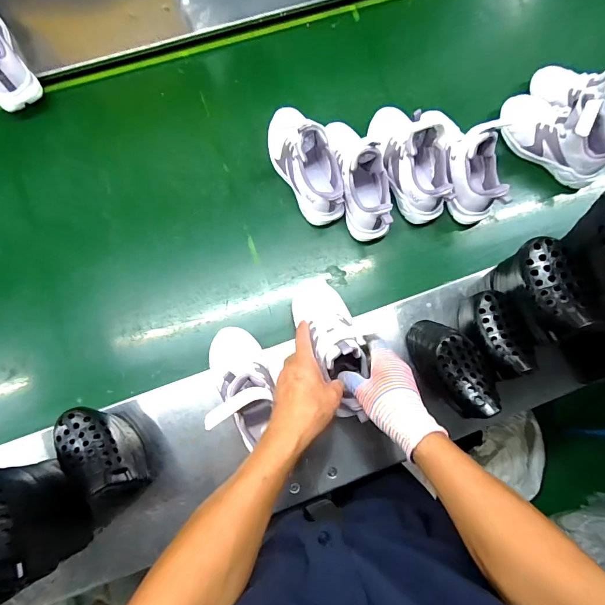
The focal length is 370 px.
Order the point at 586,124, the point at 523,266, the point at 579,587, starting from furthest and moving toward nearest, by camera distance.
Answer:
1. the point at 586,124
2. the point at 523,266
3. the point at 579,587

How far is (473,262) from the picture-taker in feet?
2.20

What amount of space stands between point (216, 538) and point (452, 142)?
0.64 m

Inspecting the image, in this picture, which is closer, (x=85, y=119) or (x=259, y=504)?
(x=259, y=504)

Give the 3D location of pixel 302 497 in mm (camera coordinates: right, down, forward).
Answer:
(1, 301, 563)

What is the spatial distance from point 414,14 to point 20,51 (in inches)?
28.44

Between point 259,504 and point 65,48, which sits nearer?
point 259,504

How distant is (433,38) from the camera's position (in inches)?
28.02

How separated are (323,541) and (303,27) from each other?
822 millimetres

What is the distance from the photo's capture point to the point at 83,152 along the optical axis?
64.7 cm

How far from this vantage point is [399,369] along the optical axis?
0.47 meters

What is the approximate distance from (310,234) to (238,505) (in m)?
0.45

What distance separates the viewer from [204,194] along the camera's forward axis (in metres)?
0.65

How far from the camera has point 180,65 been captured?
0.68 meters

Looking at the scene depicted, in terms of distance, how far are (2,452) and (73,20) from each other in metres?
0.75

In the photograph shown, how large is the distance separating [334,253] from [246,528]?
17.60 inches

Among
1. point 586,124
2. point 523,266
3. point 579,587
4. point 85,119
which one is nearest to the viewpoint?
point 579,587

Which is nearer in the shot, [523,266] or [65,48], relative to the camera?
[523,266]

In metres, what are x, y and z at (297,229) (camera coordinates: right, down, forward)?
(-0.009, -0.127, 0.654)

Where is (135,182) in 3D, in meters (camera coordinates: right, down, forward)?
(-0.284, -0.205, 0.639)

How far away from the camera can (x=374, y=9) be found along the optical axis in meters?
0.73

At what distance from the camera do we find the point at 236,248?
0.64 metres

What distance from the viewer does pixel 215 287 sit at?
628 mm
